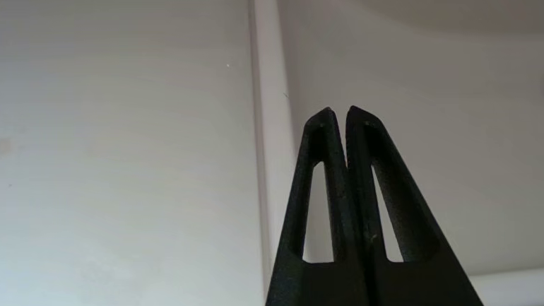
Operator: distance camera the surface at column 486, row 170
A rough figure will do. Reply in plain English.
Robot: The distance from the camera to the surface at column 486, row 170 comes out to 33 centimeters.
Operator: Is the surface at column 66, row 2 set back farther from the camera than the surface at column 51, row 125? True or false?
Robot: true
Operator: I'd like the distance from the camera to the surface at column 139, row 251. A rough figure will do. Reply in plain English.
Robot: The range from the camera to the surface at column 139, row 251 is 28 centimeters.
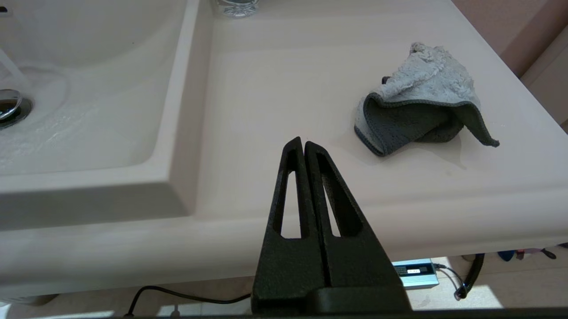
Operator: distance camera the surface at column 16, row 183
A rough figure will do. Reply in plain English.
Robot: The distance from the camera to the surface at column 16, row 183 comes out to 20 centimeters.
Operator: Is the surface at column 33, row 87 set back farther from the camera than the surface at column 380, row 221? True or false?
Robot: true
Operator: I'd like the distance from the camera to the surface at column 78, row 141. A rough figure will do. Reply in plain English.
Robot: The range from the camera to the surface at column 78, row 141 is 33 centimeters.
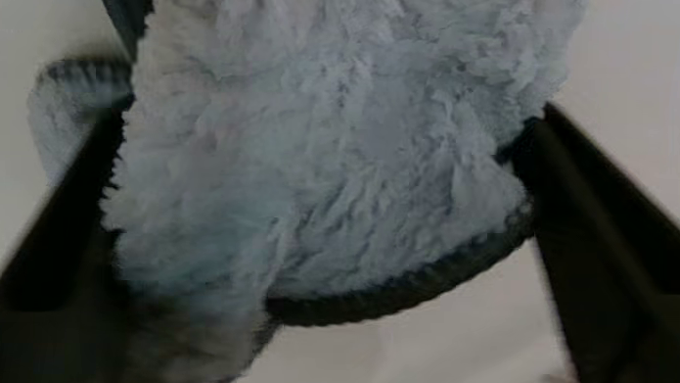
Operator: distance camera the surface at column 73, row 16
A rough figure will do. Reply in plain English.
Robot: The distance from the camera to the surface at column 73, row 16 comes out to 12 centimeters.
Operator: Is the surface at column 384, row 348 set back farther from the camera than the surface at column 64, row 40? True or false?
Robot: true
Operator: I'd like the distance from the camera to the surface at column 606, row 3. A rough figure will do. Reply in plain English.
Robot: The range from the camera to the surface at column 606, row 3 is 15 centimeters.
